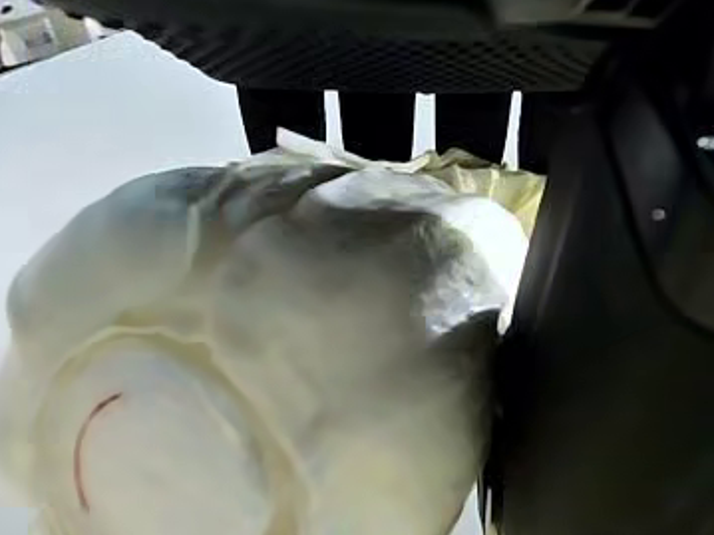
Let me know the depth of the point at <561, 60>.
2.6 inches.

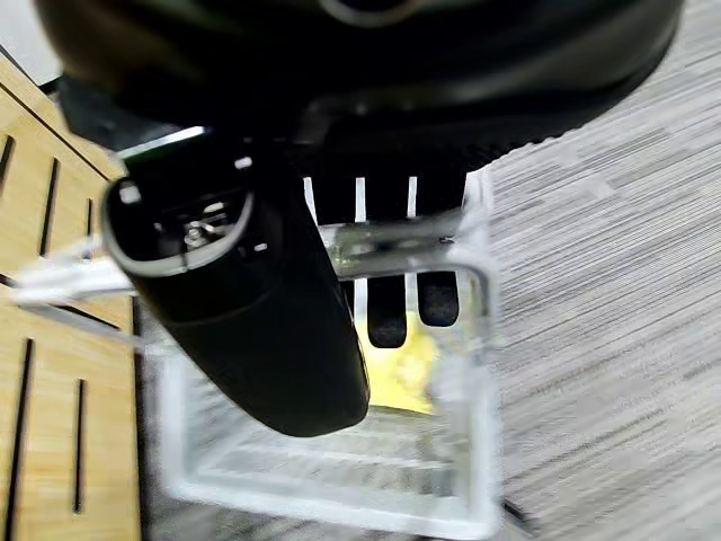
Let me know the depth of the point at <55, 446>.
18.9 inches.

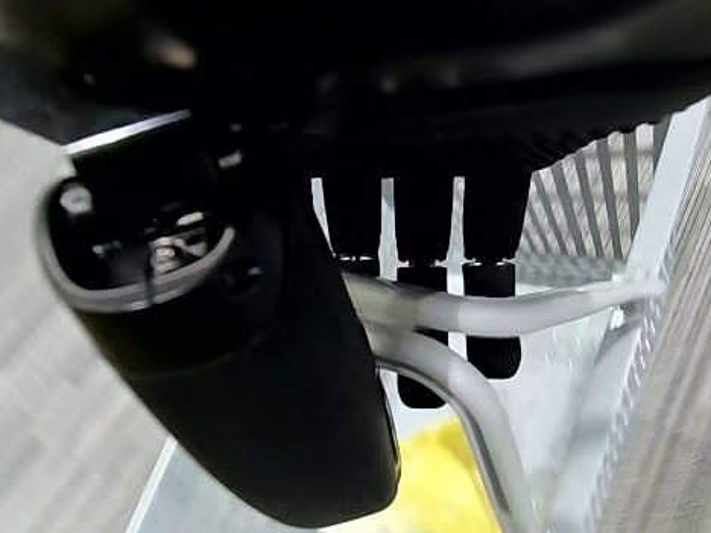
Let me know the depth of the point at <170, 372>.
2.4 inches.

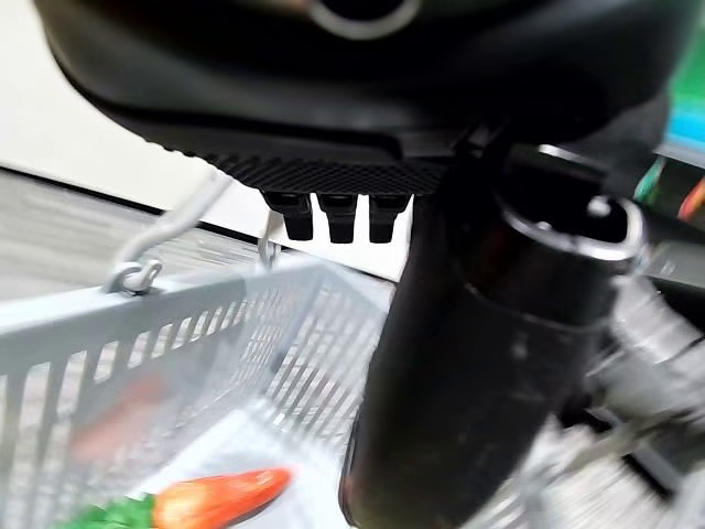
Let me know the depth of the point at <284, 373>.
14.8 inches.

